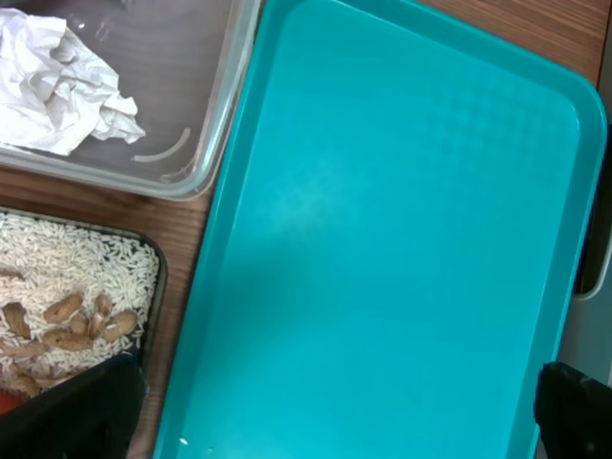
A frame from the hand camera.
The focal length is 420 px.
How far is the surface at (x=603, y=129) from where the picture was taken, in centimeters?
about 33.2 cm

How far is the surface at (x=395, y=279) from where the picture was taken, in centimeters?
about 31.5 cm

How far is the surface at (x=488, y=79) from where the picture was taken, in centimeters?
about 32.4 cm

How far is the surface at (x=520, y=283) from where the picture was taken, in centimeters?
about 34.0 cm

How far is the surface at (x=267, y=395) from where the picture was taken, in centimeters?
about 29.9 cm

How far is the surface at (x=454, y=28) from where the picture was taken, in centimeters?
about 30.2 cm

